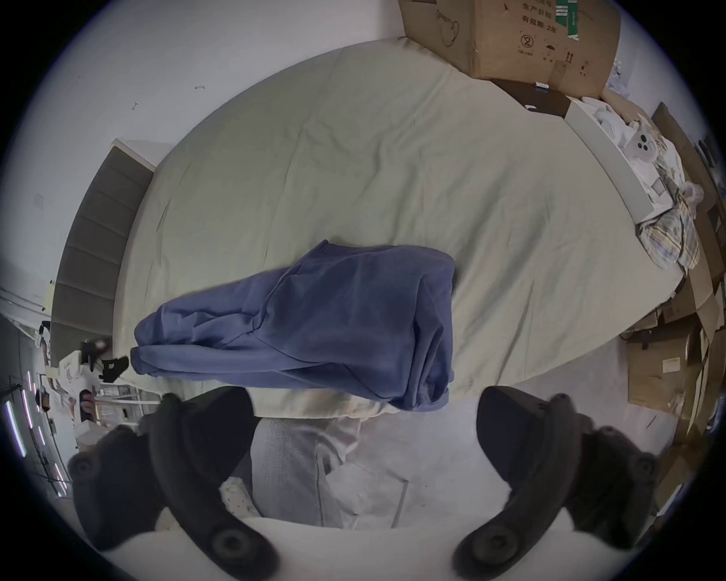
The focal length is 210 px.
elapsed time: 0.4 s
Q1. How far is the bed @ [393, 158] from me, looking through this camera? Round it.
A1. 11 inches

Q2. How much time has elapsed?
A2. 0.4 seconds

Q3. How far off is the surface at [545, 350] from whoever took this picture? Round it.
A3. 7 inches

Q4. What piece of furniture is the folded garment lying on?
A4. Bed

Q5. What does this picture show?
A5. A fisheye view shows a folded blue garment lying on a pale green sheet, with two dark robot grippers at the bottom and cardboard boxes around the edge.

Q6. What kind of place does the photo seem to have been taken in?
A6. It looks like an indoor room with white walls and a bed set up in it.

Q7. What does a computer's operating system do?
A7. It manages the computer's hardware and lets other programs run on it.

Q8. Estimate the distance from the camera to the surface at [368, 243]. Round it.
A8. 10 inches

